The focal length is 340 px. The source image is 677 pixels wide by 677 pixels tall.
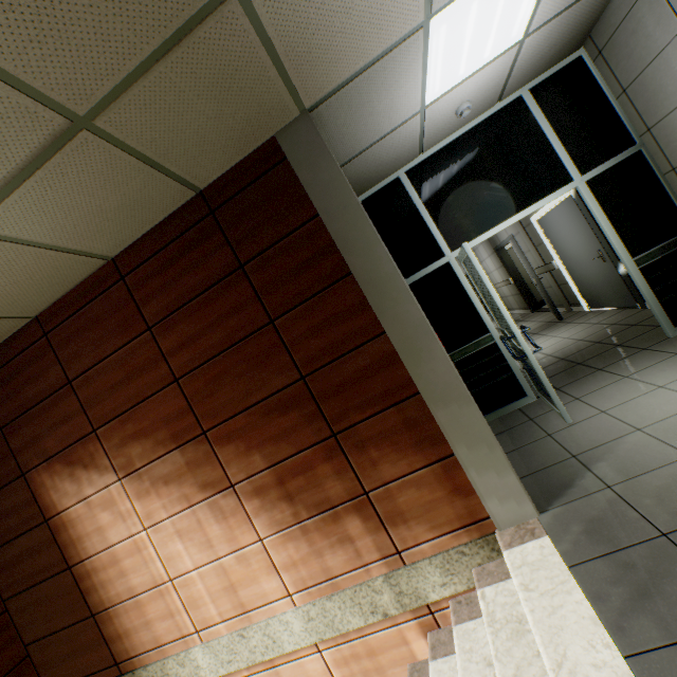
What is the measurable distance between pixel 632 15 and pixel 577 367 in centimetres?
359

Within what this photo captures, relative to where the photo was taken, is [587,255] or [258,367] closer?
[258,367]

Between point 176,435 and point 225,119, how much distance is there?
245 cm

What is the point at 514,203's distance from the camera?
13.2ft

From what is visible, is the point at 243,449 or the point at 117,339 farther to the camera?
the point at 117,339

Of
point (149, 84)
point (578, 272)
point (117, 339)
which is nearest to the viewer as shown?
point (149, 84)

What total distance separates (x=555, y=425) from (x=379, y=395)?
2.02 metres

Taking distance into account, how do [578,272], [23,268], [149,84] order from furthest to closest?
[578,272]
[23,268]
[149,84]

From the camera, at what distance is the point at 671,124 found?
10.8ft

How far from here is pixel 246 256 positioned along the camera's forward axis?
266 cm

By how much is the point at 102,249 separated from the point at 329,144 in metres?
2.10

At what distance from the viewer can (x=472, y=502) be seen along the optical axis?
2418mm

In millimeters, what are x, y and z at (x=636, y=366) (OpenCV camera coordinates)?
(3132, 295, 3561)

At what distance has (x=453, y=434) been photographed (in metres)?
2.39

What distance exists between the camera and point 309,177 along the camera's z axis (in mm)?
2488

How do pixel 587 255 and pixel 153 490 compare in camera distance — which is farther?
pixel 587 255

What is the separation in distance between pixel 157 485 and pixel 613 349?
5370mm

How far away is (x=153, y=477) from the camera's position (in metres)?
2.98

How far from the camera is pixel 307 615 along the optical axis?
107 inches

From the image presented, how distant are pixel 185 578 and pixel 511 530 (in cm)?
273

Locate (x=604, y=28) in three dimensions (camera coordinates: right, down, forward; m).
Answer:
(2.68, -3.13, 3.41)

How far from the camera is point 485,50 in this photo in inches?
114

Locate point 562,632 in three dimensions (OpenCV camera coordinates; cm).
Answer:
(103, 135, 156)
